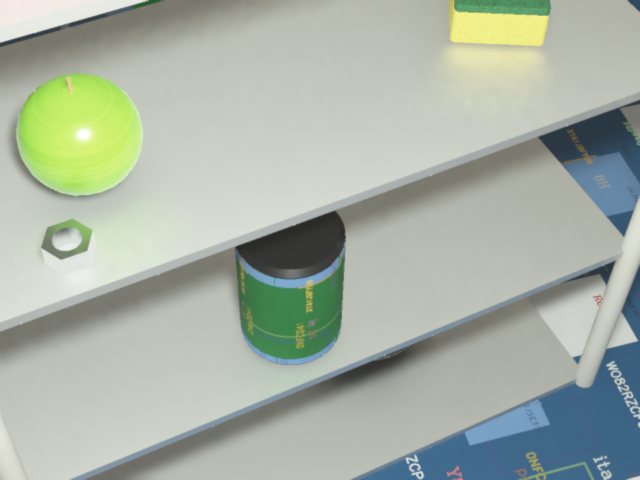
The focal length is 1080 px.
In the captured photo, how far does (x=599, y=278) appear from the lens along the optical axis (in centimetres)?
107.8

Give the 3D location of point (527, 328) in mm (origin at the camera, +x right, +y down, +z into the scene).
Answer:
(197, 84, 1029)

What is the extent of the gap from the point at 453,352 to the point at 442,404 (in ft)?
0.189

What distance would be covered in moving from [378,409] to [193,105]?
1.297 ft

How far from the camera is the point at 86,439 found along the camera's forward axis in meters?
0.740

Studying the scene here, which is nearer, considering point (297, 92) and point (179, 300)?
point (297, 92)

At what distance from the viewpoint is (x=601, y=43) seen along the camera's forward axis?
72.7cm

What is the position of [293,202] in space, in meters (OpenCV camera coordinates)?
(-0.015, -0.022, 0.633)

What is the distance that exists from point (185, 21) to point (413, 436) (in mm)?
426

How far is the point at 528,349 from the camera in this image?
1.014 m

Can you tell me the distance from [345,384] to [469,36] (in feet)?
1.266

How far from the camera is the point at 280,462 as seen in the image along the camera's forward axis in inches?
36.86

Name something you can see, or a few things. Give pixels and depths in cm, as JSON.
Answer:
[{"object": "can", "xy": [293, 290], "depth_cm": 70.7}]

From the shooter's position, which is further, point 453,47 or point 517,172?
point 517,172

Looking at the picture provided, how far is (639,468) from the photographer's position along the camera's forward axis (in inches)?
37.24

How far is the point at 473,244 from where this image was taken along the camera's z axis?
85.4 cm

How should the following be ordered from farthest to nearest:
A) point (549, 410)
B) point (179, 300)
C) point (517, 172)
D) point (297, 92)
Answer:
point (549, 410) → point (517, 172) → point (179, 300) → point (297, 92)

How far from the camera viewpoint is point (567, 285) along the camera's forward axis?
1.072 meters
